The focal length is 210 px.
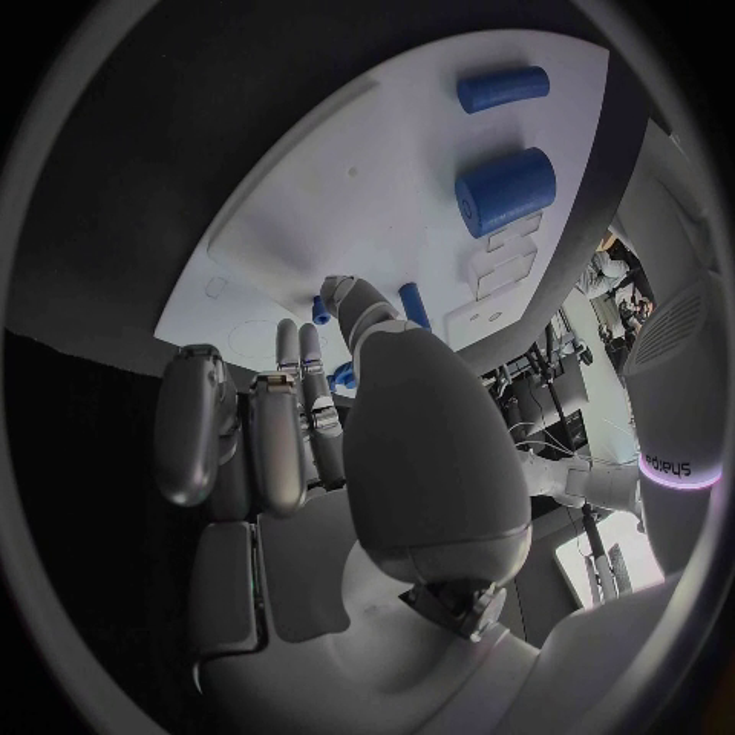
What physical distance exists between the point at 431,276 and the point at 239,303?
0.542 ft

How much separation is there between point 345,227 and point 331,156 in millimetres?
37

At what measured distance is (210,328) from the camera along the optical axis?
14.5 cm

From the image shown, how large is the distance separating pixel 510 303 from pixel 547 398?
138.5cm

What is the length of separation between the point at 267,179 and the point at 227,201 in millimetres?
30

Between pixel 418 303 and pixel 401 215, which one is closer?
pixel 401 215

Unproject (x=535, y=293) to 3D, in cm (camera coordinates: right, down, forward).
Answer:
(29.3, -10.1, 26.9)

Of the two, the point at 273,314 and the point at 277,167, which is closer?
the point at 277,167

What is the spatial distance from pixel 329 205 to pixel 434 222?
0.255 feet

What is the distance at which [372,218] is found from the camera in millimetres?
109

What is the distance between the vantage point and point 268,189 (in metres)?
0.076

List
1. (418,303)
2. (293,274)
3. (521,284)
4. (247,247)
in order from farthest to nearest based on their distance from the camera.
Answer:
(521,284) > (418,303) > (293,274) > (247,247)

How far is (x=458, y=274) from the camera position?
184mm

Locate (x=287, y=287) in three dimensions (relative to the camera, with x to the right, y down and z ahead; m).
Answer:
(-0.051, -0.043, 0.130)

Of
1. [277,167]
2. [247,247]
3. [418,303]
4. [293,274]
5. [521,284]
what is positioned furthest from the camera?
[521,284]

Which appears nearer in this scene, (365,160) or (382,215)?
(365,160)

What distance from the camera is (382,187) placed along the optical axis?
95 mm

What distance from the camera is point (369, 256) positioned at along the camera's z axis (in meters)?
0.131

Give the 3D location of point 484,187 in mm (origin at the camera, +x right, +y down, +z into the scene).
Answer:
(67, -79, 85)

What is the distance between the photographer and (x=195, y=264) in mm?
97

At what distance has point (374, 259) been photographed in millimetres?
135

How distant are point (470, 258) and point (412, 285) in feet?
0.220

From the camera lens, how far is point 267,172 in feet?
0.230
